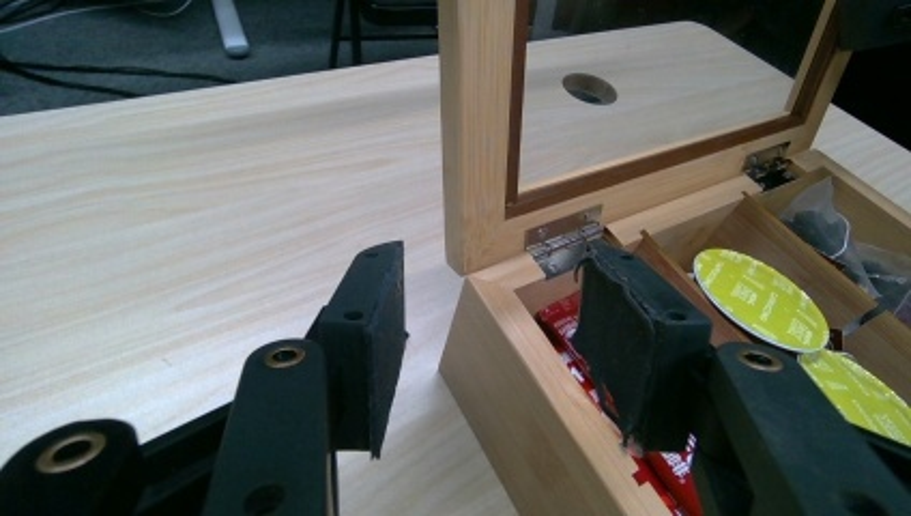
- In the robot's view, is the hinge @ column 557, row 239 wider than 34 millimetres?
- nope
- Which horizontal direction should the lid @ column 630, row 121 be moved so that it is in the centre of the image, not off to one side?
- left
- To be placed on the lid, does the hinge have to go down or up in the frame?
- up
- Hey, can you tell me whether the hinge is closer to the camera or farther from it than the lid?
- closer
